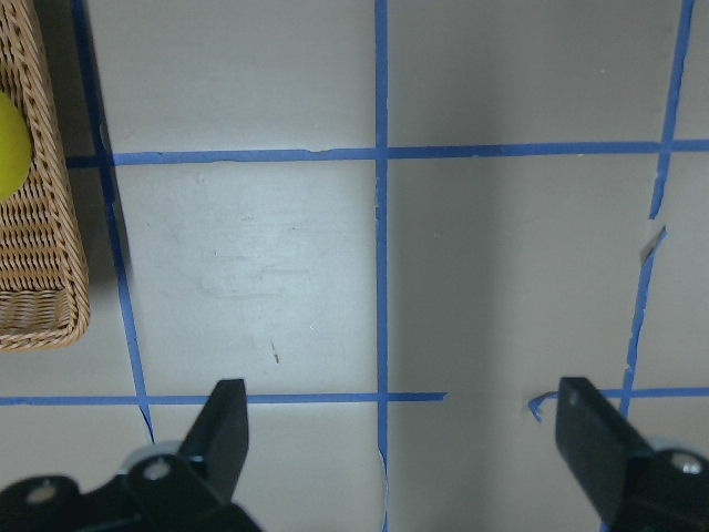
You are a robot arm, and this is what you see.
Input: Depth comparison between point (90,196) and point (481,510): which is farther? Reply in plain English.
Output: Comparing point (90,196) with point (481,510), the object at greater depth is point (481,510).
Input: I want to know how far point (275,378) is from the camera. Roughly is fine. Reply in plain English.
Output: Point (275,378) lies at roughly 50 cm from the camera.
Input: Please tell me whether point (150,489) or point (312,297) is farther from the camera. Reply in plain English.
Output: Of the pair point (150,489) and point (312,297), the one farther out is point (312,297).
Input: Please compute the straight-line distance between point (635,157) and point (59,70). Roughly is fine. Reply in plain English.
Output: The distance separating point (635,157) and point (59,70) is roughly 48 cm.
